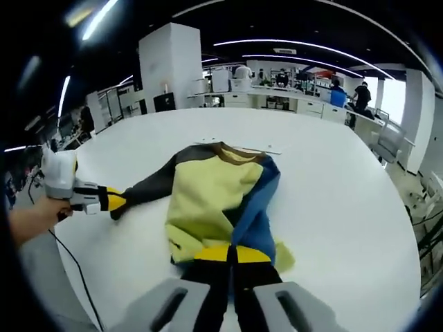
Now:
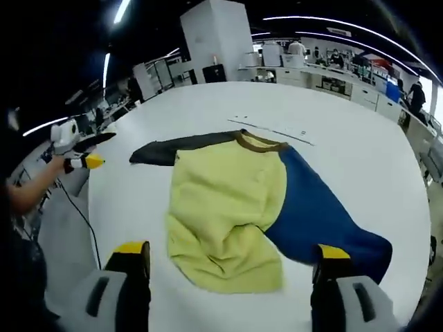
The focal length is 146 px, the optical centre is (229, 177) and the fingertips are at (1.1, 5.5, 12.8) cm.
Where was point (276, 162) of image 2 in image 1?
[258, 171]
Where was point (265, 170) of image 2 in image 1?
[248, 178]
